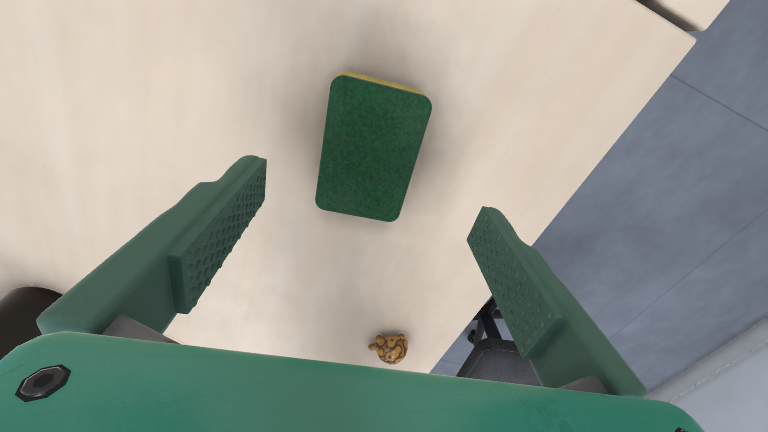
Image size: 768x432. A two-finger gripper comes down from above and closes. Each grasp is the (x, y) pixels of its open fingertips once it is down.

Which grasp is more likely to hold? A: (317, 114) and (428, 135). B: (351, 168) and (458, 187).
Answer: A

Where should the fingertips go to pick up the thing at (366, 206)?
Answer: [[311, 134], [424, 158]]

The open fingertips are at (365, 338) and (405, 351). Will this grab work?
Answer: Yes

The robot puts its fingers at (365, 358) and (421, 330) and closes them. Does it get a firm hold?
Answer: Yes

